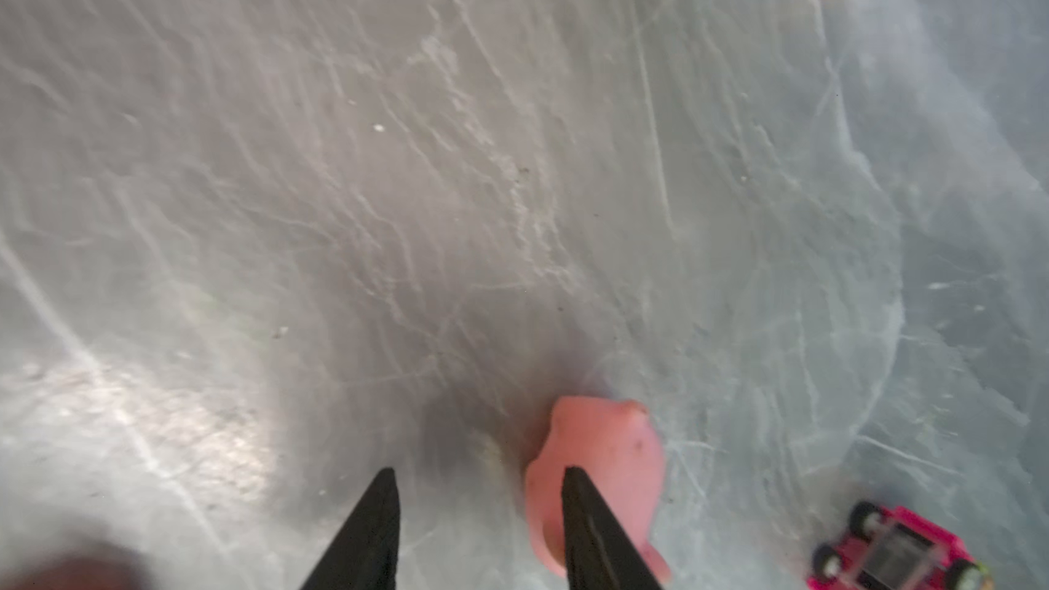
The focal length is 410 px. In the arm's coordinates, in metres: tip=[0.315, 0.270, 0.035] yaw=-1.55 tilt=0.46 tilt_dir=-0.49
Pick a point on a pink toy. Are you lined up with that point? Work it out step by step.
Pink toy: pixel (603, 437)
Where the gripper would land: (457, 440)
Offset right in the picture ≈ 0.035 m
Offset up in the picture ≈ 0.004 m
Picture right, in the arm's axes = (cos(yaw), sin(yaw)) = (cos(-1.55), sin(-1.55)) = (0.021, -1.000)
Picture up, in the arm's axes = (-sin(yaw), cos(yaw)) = (1.000, 0.021)
Move = offset right × picture right + offset up × picture up = 0.035 × (0.021, -1.000) + 0.004 × (1.000, 0.021) = (0.005, -0.035) m
Goal = tip + move = (0.315, 0.270) + (0.005, -0.035) = (0.320, 0.235) m
Length of the move = √(0.005² + (-0.035)²) = 0.035 m
Lined up (within 0.02 m)? 0.035 ≥ 0.02, so no
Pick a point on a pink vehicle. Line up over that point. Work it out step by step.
Pink vehicle: pixel (898, 578)
Where the gripper would land: (457, 440)
Offset right in the picture ≈ 0.149 m
Offset up in the picture ≈ -0.057 m
Picture right, in the arm's axes = (cos(yaw), sin(yaw)) = (cos(-1.55), sin(-1.55)) = (0.021, -1.000)
Picture up, in the arm's axes = (-sin(yaw), cos(yaw)) = (1.000, 0.021)
Move = offset right × picture right + offset up × picture up = 0.149 × (0.021, -1.000) + (-0.057) × (1.000, 0.021) = (-0.054, -0.150) m
Goal = tip + move = (0.315, 0.270) + (-0.054, -0.150) = (0.261, 0.120) m
Length of the move = √((-0.054)² + (-0.150)²) = 0.159 m
Lined up already (within 0.02 m)? 0.159 ≥ 0.02, so no
